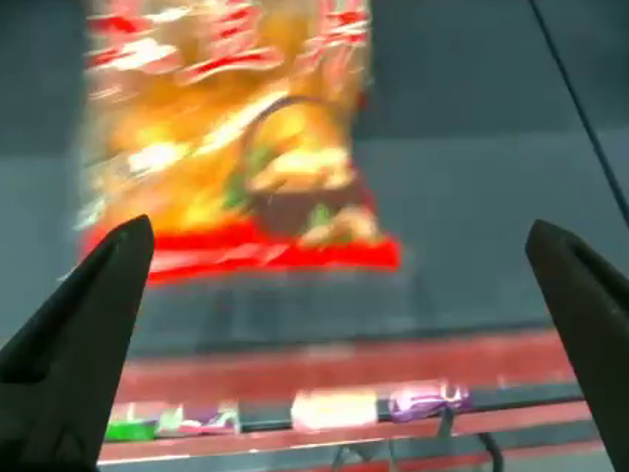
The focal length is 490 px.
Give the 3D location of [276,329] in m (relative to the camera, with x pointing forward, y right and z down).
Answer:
(0.267, -0.021, 0.052)

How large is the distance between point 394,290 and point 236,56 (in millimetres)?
152

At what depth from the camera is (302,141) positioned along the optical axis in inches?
9.55

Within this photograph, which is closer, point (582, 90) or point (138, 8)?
point (138, 8)

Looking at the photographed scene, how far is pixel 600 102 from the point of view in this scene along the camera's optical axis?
36.7 centimetres

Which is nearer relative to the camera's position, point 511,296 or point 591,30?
point 511,296

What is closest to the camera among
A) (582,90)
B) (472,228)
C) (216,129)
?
(216,129)

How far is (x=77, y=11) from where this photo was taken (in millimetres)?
383

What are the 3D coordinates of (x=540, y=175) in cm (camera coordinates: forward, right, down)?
(33.1, 15.2, -4.0)

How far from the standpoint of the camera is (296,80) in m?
0.241

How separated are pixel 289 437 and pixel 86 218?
0.467 metres

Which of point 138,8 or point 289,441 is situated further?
point 289,441

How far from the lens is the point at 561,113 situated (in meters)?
0.360

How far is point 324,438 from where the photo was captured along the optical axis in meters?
0.642

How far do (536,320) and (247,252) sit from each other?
0.170 metres

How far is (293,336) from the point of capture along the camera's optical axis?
0.873 feet

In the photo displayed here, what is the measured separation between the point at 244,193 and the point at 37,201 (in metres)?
0.147

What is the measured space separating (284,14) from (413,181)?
0.445 feet

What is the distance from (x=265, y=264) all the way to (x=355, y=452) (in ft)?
2.697

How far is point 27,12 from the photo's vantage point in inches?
14.92

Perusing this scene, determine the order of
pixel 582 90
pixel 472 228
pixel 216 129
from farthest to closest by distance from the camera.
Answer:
pixel 582 90
pixel 472 228
pixel 216 129

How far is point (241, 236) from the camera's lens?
268 mm

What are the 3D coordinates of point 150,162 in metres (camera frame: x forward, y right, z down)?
(0.252, -0.085, -0.038)
